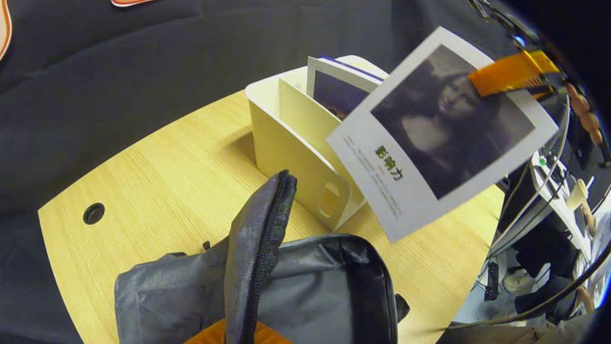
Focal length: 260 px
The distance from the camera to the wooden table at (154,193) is 0.449 metres.
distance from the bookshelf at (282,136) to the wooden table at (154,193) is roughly 0.293 metres
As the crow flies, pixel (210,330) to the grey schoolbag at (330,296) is 0.289 metres.
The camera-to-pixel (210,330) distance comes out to 0.098 metres.
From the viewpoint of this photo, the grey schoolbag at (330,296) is 0.345 metres away.
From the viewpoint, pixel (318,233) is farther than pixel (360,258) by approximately 0.074 metres.
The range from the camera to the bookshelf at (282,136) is 0.387 metres.
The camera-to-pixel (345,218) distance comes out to 0.447 metres.
